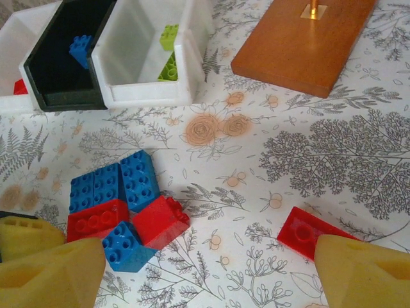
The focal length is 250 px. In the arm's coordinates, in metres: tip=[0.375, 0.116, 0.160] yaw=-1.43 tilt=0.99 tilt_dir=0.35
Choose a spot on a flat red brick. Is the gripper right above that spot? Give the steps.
Flat red brick: at (310, 234)
Spot straight below the gripper: (260, 274)
Error right in the picture ~ 0.046 m
Error up in the picture ~ 0.025 m
Picture right, in the arm's axes = (cos(yaw), sin(yaw)) = (cos(-1.43), sin(-1.43)) = (0.140, -0.990)
Picture up, in the arm's axes = (-sin(yaw), cos(yaw)) = (0.990, 0.140)
Move = error right * picture right + error up * picture up = 0.046 * (0.140, -0.990) + 0.025 * (0.990, 0.140) = (0.031, -0.042) m
Goal = tip + move = (0.375, 0.116) + (0.031, -0.042) = (0.406, 0.074) m
Length of the move = sqrt(0.031**2 + (-0.042)**2) = 0.052 m
Lined up (within 0.02 m)? 0.052 >= 0.02, so no
